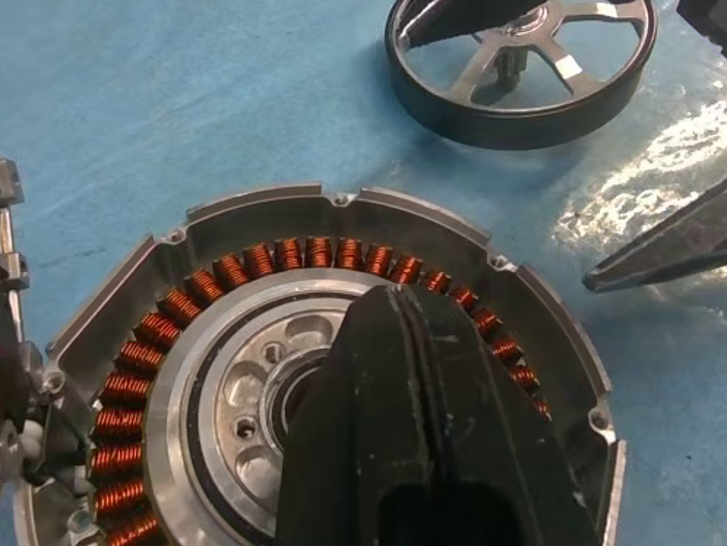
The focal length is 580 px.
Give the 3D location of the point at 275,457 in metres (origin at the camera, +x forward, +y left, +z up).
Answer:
(0.096, 0.015, -0.031)

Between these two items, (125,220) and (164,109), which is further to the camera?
(164,109)

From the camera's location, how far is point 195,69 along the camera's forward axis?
0.587 ft

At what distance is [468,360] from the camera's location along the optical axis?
0.072 metres

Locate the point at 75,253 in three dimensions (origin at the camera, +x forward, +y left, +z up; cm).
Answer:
(13.9, 7.1, 0.5)

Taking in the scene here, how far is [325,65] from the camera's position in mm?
185

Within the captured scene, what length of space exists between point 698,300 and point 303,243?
98 mm

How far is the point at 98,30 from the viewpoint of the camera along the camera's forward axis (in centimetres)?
18.7

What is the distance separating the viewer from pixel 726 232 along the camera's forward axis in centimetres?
9.8

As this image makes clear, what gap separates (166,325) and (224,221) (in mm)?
24

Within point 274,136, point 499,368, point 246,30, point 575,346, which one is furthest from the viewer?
point 246,30

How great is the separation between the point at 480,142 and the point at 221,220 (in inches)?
3.39

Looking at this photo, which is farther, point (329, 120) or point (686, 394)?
point (329, 120)

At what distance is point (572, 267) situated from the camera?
14.9 centimetres

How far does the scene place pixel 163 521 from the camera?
0.092 meters

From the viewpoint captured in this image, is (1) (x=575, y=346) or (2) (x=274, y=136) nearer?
(1) (x=575, y=346)

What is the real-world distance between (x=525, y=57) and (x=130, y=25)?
13.2 centimetres

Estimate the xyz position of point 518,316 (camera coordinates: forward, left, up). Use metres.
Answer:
(0.116, -0.031, -0.009)

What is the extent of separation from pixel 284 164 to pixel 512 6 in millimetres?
71

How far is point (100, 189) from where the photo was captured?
15.1cm

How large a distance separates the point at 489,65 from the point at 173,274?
11.7cm

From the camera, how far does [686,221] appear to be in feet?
0.332

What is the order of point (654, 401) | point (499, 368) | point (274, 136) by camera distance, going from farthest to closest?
point (274, 136), point (654, 401), point (499, 368)
